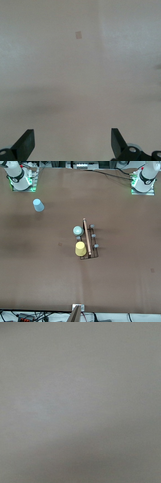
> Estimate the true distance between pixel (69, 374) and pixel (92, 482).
The distance is about 26.5 cm.
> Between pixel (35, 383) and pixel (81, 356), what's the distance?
Just about 12.9 cm.
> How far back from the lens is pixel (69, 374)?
That's 52.7 cm.
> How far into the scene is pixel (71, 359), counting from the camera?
I'd say 53.0 cm.
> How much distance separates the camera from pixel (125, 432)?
The depth is 53.0 cm.
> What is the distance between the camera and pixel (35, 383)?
About 51.6 cm.
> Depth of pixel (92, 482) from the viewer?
That's 51.1 cm.
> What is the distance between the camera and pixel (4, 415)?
Estimated at 50.1 cm.
